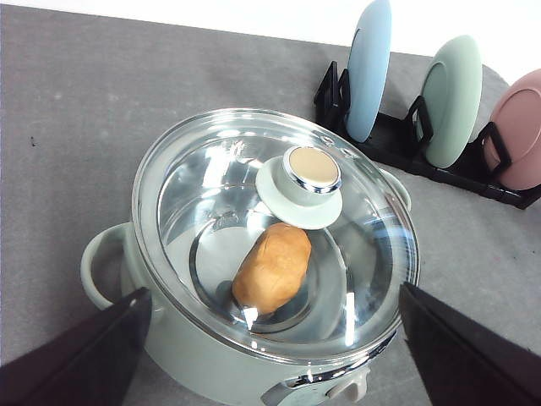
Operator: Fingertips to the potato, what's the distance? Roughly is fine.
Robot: 20 centimeters
